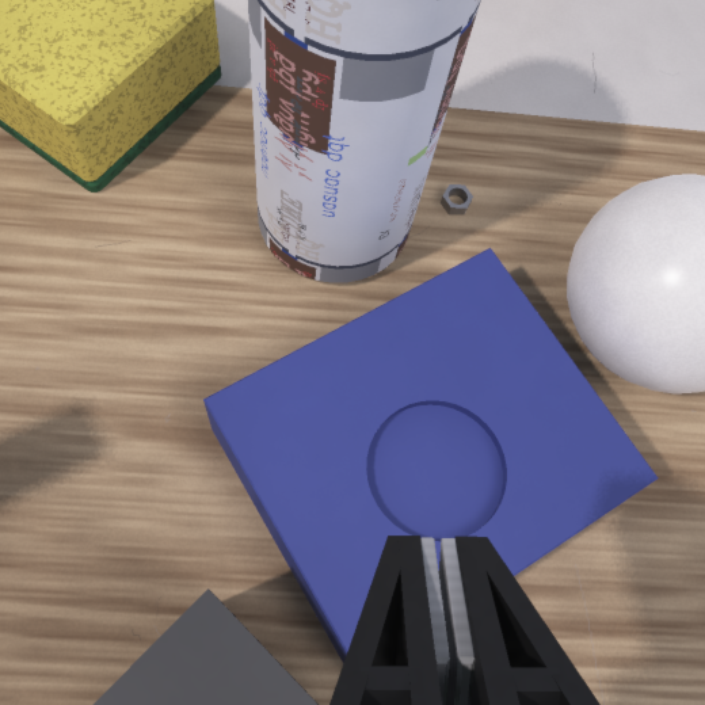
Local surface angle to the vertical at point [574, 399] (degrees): 90
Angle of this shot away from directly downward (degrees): 21
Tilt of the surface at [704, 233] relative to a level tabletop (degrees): 12
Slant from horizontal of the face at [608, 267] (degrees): 63
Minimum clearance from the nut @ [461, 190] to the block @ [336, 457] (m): 0.030
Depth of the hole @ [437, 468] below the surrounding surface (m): 0.004
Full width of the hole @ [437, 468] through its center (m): 0.039
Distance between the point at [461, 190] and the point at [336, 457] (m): 0.117
